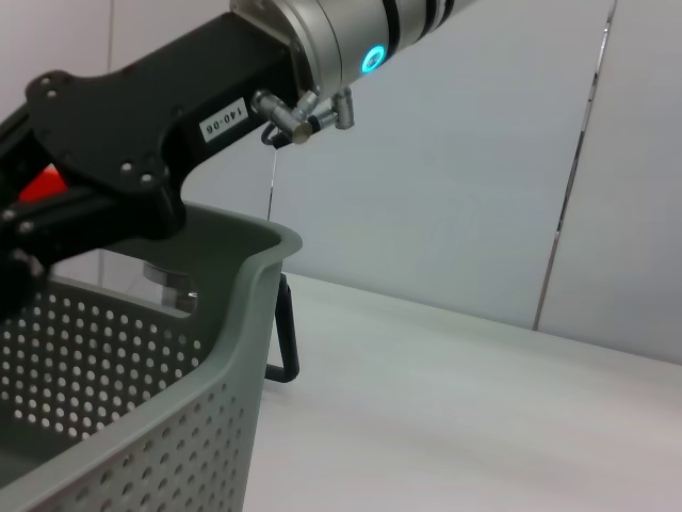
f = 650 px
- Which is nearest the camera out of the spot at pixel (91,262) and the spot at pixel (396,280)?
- the spot at pixel (91,262)
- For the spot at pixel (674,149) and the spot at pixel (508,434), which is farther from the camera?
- the spot at pixel (674,149)
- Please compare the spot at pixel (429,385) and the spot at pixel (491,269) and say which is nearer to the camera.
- the spot at pixel (429,385)
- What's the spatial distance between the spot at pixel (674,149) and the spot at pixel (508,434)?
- approximately 41.3 cm
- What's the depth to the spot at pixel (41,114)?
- approximately 23.6 cm
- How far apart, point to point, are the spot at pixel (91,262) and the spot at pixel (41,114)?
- approximately 33.6 cm
